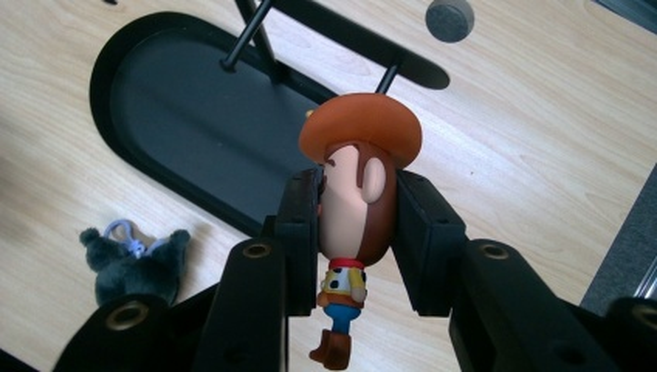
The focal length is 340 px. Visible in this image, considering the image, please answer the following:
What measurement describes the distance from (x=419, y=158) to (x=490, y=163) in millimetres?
72

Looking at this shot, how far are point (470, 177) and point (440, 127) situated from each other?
0.058m

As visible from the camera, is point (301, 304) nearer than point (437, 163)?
Yes

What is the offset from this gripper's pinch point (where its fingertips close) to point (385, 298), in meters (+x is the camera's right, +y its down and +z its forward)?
(0.049, 0.103, 0.222)

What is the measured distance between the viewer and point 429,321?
13.11 inches

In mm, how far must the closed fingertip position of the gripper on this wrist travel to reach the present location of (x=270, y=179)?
234

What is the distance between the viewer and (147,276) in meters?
0.296

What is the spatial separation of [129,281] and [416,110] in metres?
0.310

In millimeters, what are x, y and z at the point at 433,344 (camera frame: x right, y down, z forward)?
(105, 157, 332)

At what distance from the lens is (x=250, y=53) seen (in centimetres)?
33.3

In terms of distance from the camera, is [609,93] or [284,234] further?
[609,93]

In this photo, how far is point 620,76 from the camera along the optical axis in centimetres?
33.7

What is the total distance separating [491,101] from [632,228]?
978 mm

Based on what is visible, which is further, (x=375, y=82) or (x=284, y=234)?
(x=375, y=82)

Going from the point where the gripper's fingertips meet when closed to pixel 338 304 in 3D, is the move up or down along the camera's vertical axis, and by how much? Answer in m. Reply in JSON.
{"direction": "down", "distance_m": 0.022}

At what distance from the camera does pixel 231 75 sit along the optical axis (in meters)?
0.338

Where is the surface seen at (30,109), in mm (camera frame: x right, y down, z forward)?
(-304, -80, 342)

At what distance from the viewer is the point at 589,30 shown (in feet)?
1.111

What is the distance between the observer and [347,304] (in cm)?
8.6

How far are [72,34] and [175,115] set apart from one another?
0.138 metres

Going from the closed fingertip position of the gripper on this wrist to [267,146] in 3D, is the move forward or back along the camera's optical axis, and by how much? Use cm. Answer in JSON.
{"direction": "forward", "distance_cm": 22.4}

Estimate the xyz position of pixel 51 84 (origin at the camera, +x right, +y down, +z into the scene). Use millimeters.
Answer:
(-282, -105, 342)

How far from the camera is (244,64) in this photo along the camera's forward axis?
337mm

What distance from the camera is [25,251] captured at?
0.340 m

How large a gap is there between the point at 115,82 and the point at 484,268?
38.5cm
